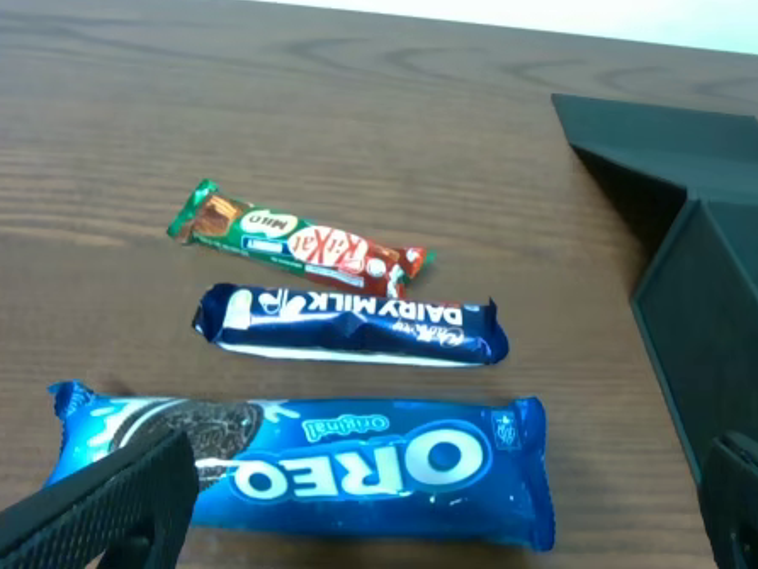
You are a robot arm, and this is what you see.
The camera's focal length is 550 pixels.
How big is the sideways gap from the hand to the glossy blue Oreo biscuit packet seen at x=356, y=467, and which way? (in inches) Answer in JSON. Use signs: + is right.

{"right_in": -1.1}

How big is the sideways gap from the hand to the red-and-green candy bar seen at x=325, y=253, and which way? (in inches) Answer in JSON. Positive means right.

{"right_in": -2.4}

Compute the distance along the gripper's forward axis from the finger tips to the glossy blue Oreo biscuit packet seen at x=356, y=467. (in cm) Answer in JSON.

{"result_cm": 6.4}

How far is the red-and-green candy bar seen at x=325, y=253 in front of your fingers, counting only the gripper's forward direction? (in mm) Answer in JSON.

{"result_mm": 185}

